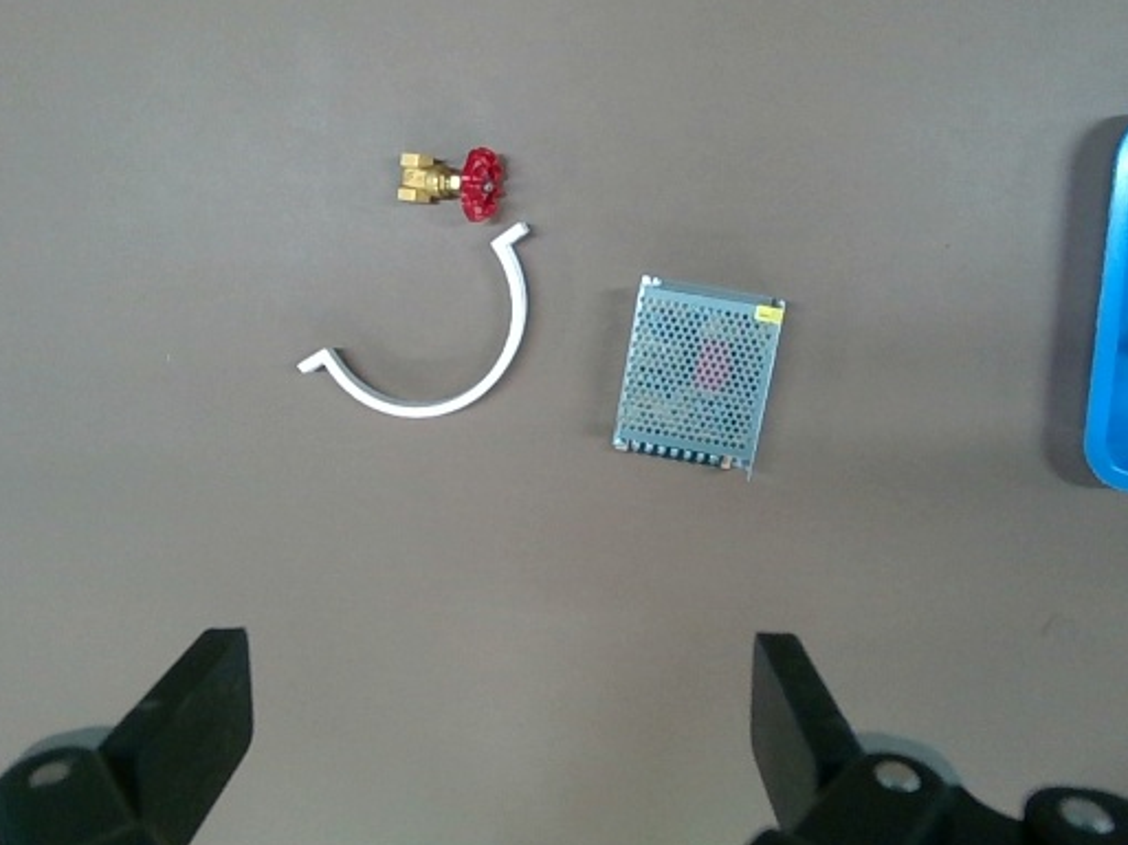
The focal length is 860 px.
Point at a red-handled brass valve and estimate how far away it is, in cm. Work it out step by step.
Position in the image: (427, 181)
Edges: (401, 184), (502, 184)
Size in pixels = 502 − 401 = 101 px
Real size ≈ 7.3 cm
Depth = focal length × real size / size in pixels = 860 × 7.3 / 101 = 62.2 cm
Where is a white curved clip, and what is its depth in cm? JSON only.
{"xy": [324, 359], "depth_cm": 62.8}
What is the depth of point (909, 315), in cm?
61.6
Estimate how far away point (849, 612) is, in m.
0.649
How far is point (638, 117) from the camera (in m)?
0.612
